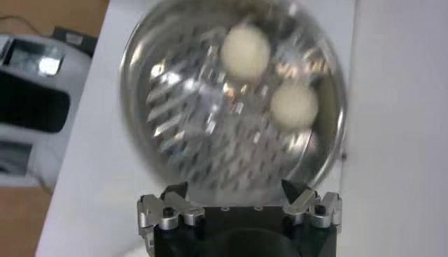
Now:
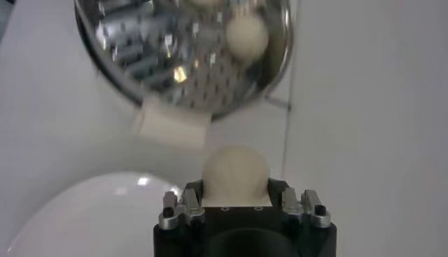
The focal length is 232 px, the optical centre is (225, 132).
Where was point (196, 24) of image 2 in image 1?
[240, 104]
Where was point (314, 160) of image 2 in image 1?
[374, 226]
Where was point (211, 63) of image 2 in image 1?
[255, 142]
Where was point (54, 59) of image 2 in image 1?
[114, 128]
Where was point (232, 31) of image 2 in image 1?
[279, 106]
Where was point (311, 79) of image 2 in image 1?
[370, 129]
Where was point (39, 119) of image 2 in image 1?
[101, 184]
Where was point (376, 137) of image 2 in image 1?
out of view
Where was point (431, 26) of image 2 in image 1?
out of view
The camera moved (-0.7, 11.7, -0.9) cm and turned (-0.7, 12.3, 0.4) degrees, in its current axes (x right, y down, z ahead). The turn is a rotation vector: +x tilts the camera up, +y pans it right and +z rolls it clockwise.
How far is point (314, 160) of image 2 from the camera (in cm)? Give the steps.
Same point in image 1: (374, 226)
Lens distortion: small
Without the rotation = (374, 226) rotated by (0.7, -12.3, -0.4) degrees = (311, 213)
Disparity in y = 213 - 160 = 53 px
Pixels from centre = 213 - 132 = 81 px
Depth = (focal length × move down - pixels from centre × move ahead) / disparity = (232 × 11.7 - 81 × (-0.9)) / 53 = (2714.4 - (-72.9)) / 53 = 2787.3 / 53 = 52.6 cm
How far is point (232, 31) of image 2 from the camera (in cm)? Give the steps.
Same point in image 1: (279, 106)
Lens distortion: small
Without the rotation = (279, 106) rotated by (0.7, -12.3, -0.4) degrees = (228, 104)
Disparity in y = 104 - 31 = 73 px
Pixels from centre = 104 - 132 = -28 px
Depth = (focal length × move down - pixels from centre × move ahead) / disparity = (232 × 11.7 - (-28) × (-0.9)) / 73 = (2714.4 - 25.2) / 73 = 2689.2 / 73 = 36.8 cm
